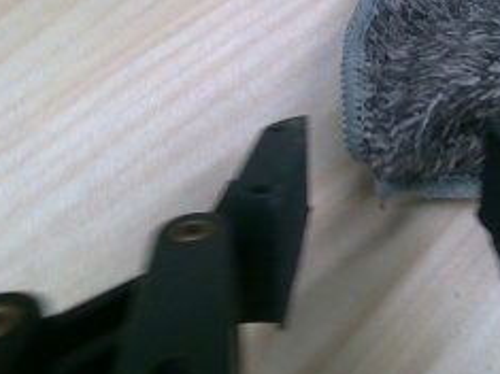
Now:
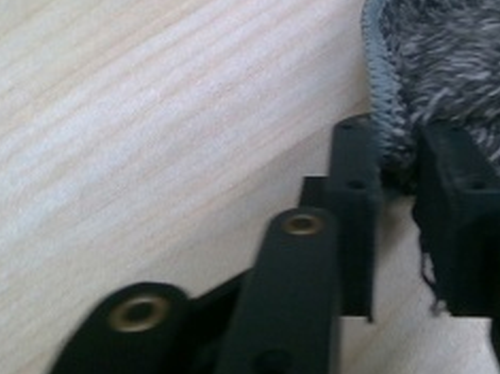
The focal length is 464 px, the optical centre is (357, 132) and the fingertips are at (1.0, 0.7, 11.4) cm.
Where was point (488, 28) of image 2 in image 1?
[475, 39]
